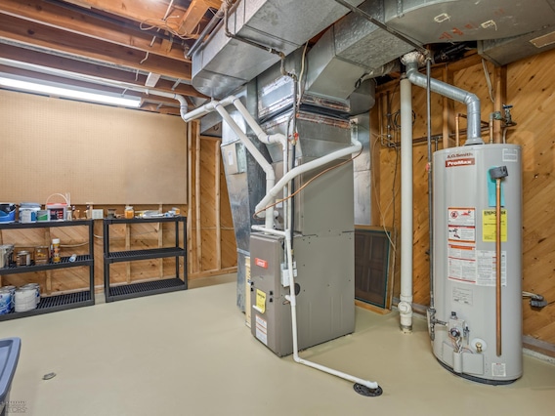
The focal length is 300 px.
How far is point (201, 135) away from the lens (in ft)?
16.6

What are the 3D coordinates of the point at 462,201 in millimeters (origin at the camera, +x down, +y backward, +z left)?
(-46, -2094, -1319)

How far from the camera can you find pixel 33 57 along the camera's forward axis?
9.94 feet

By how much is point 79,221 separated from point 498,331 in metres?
4.38

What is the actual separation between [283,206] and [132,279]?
329 centimetres

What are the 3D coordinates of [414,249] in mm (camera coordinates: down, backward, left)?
(461, -3273, -1526)

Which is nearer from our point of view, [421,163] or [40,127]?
[421,163]

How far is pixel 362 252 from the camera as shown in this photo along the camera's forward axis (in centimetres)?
361

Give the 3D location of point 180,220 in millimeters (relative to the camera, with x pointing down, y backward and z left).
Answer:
(179, -4367, 1426)

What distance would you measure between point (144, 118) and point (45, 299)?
2.78 metres

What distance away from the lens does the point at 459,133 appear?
113 inches

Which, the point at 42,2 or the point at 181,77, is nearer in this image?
the point at 42,2

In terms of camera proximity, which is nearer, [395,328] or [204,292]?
[395,328]

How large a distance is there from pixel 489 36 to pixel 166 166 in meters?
4.22

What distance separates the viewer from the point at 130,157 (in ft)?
14.6

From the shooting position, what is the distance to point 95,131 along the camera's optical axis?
419cm

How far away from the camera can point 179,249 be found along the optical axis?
14.9 feet

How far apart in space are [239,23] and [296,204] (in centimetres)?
139

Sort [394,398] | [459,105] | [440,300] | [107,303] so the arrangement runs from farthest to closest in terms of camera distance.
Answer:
1. [107,303]
2. [459,105]
3. [440,300]
4. [394,398]

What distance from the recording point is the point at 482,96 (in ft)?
8.87

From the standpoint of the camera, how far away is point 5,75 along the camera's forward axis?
318 centimetres

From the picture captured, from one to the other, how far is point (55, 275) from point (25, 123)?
79.1 inches

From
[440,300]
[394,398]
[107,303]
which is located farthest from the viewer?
[107,303]
